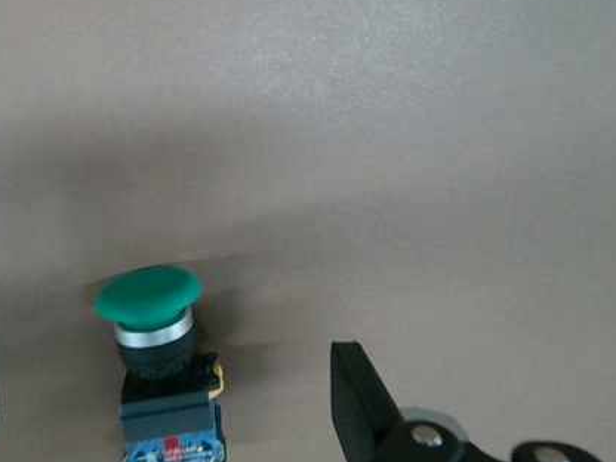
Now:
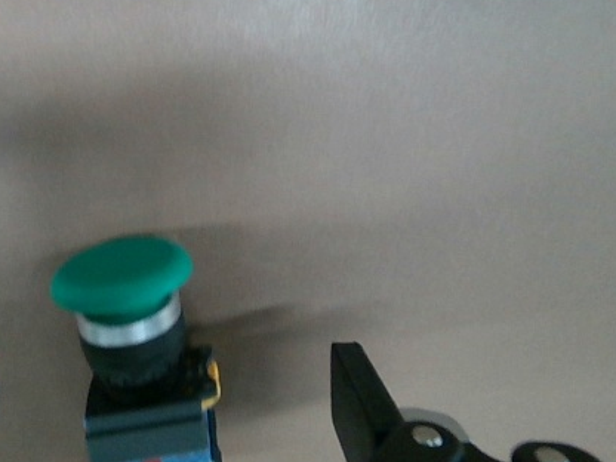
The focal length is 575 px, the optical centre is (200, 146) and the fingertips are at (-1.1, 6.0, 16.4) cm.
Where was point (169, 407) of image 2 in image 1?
[183, 396]
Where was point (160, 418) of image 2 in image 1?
[177, 404]
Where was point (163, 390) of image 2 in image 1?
[179, 383]
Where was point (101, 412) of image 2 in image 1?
[133, 399]
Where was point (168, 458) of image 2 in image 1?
[183, 436]
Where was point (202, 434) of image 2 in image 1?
[209, 417]
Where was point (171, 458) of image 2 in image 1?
[185, 436]
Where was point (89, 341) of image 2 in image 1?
[122, 343]
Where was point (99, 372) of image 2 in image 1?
[131, 368]
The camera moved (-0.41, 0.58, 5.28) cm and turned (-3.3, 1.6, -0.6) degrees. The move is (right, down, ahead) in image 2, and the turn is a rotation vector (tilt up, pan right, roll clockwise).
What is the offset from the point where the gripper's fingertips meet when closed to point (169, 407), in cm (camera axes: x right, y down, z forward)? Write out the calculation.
Same point in image 1: (183, 396)
Lens distortion: small
Without the rotation = (183, 396) rotated by (3.3, -1.6, 0.6) degrees = (165, 358)
Parallax in y = 358 − 407 = -49 px
Pixels from centre = 358 − 146 = 212 px
Depth = (focal length × move down − pixels from centre × move ahead) / parallax = (575 × 0.58 − 212 × 5.28) / (-49) = (333.5 − 1119.36) / (-49) = -785.86 / (-49) = 16.0 cm
Right of the camera = (x − centre x) × depth / focal length = (169 − 200) × 16.0 / 575 = -0.9 cm
Down from the camera = (y − centre y) × depth / focal length = (407 − 146) × 16.0 / 575 = 7.3 cm
Offset = (right, down, depth) − fingertips = (-0.9, 7.3, 16.0) − (-1.1, 6.0, 16.4) = (0.2, 1.3, -0.4) cm
Would the fingertips close on that exact spot? maybe
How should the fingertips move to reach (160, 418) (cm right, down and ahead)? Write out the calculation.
Same point in image 1: (177, 404)
Lens distortion: small
Without the rotation = (177, 404) rotated by (3.3, -1.6, 0.6) degrees = (159, 365)
Parallax in y = 365 − 418 = -53 px
Pixels from centre = 365 − 146 = 219 px
Depth = (focal length × move down − pixels from centre × move ahead) / parallax = (575 × 0.58 − 219 × 5.28) / (-53) = (333.5 − 1156.32) / (-53) = -822.82 / (-53) = 15.5 cm
Right of the camera = (x − centre x) × depth / focal length = (160 − 200) × 15.5 / 575 = -1.1 cm
Down from the camera = (y − centre y) × depth / focal length = (418 − 146) × 15.5 / 575 = 7.3 cm
Offset = (right, down, depth) − fingertips = (-1.1, 7.3, 15.5) − (-1.1, 6.0, 16.4) = (0.0, 1.3, -0.9) cm
Would the fingertips close on that exact spot? maybe
